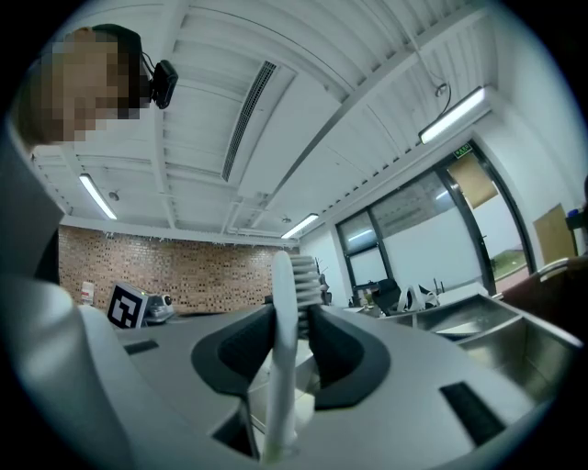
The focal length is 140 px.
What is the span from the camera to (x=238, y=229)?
3.25 metres

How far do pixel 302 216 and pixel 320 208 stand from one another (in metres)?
0.50

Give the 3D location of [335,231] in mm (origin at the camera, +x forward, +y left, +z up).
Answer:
(3562, -1133, 63)

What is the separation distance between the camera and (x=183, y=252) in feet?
9.15

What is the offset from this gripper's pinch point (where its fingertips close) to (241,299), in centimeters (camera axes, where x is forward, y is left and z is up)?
(304.7, 127.1, -157.7)

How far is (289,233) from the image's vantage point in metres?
3.38

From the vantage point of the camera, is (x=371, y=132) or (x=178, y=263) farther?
(x=178, y=263)

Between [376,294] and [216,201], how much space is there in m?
3.08

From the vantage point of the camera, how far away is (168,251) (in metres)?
2.60

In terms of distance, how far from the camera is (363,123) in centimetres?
147.4

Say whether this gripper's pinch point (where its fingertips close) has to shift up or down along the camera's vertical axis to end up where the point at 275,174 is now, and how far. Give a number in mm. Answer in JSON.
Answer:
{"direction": "up", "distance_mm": 820}

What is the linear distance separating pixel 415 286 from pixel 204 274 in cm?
388.1

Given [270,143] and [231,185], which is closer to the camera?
[270,143]

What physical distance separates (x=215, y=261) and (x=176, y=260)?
926mm

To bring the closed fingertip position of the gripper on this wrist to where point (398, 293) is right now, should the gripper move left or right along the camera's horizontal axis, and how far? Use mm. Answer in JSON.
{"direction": "right", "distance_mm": 1396}

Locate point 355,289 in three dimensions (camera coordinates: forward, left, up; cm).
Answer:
(303.0, -148.8, -132.6)

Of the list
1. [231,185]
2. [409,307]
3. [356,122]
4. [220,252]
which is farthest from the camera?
[220,252]

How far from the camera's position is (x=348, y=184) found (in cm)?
265.3

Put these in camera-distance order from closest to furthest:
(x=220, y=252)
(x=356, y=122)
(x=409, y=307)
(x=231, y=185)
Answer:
(x=409, y=307), (x=356, y=122), (x=231, y=185), (x=220, y=252)

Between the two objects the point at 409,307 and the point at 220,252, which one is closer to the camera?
the point at 409,307

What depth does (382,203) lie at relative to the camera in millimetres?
2691

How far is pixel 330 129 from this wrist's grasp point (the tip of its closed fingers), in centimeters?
183.7

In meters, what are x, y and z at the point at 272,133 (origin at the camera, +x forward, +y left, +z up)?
(1.182, 0.199, 0.987)

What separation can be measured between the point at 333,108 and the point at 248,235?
3.39 meters

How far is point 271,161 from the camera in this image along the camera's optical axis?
1497 millimetres

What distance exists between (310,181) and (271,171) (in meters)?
1.01

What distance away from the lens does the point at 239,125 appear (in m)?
1.10
